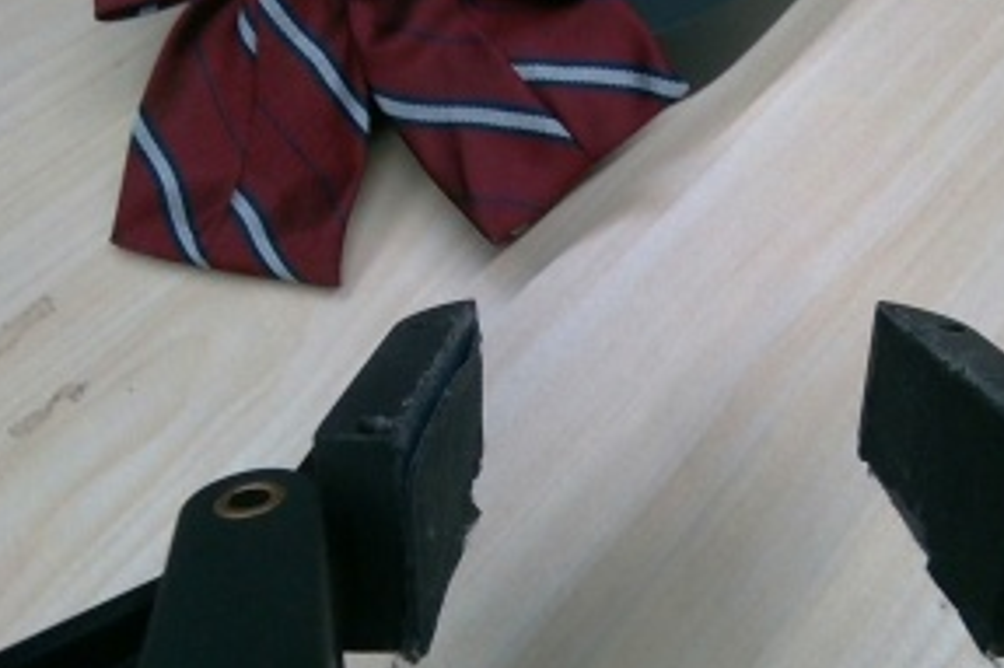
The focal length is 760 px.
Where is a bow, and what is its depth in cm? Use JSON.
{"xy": [414, 8], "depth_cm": 17.7}
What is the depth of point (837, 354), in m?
0.179
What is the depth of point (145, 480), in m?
0.168
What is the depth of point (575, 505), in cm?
16.5
